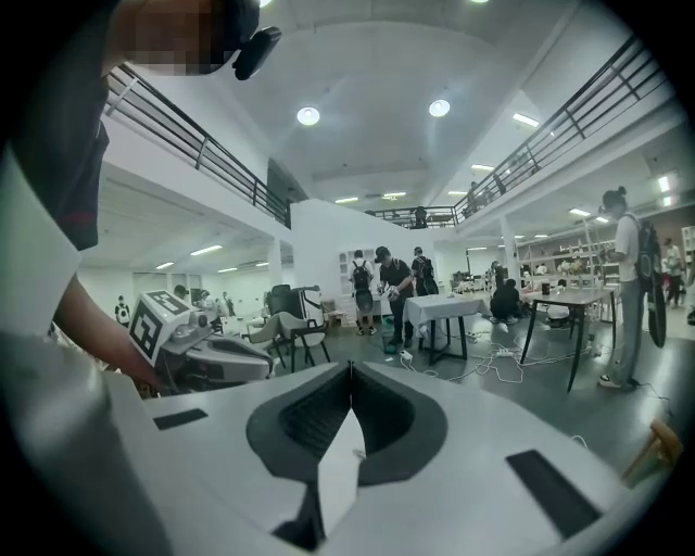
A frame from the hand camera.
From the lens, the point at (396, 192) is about 8.37m away.
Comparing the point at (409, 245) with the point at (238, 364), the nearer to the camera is the point at (238, 364).
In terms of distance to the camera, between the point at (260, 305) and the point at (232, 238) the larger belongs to the point at (260, 305).
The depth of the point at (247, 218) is 2.81m.
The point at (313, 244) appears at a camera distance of 4.64m.
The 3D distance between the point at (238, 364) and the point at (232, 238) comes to 4.97m.
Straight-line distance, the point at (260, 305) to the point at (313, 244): 3.76m.
